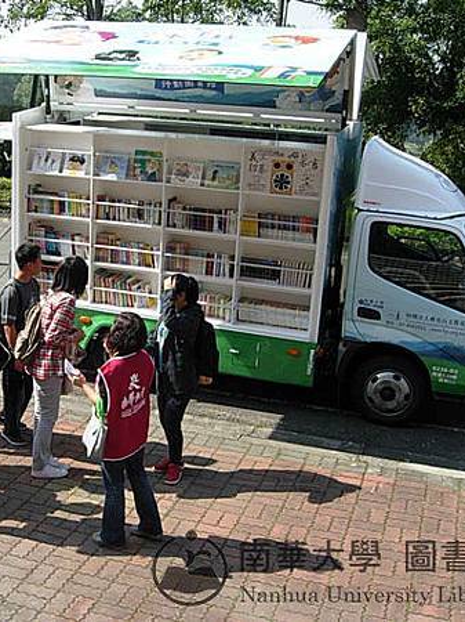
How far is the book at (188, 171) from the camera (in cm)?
824.2
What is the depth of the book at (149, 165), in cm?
836.7
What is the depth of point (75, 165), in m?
8.641
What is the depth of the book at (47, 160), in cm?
876.6
